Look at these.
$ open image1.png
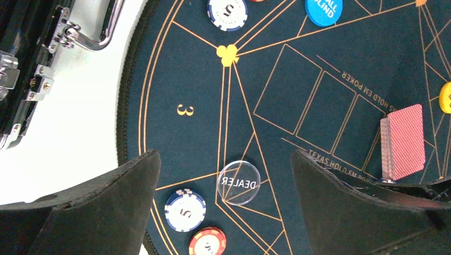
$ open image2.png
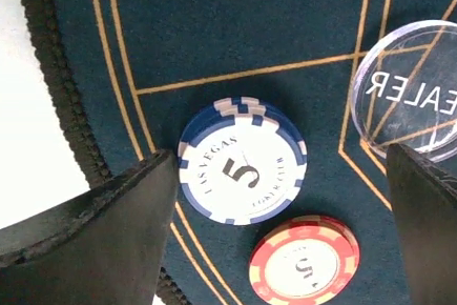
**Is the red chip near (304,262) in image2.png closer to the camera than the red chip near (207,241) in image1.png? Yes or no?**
yes

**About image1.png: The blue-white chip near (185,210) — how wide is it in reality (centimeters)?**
4.2

